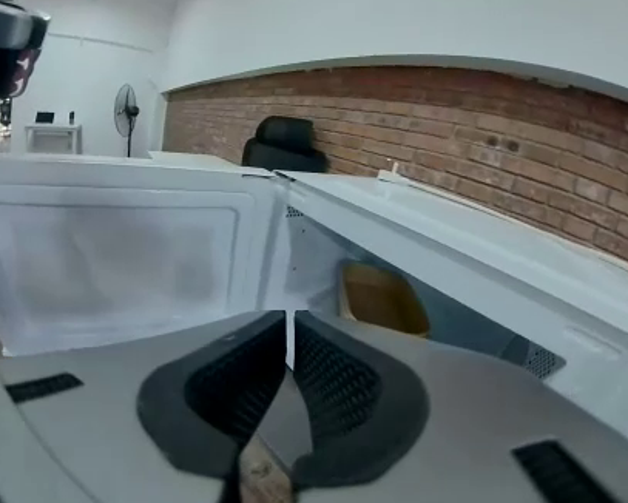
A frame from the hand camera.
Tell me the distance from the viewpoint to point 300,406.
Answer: 28.2 cm
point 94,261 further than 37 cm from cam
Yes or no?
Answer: No
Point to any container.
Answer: 383,300
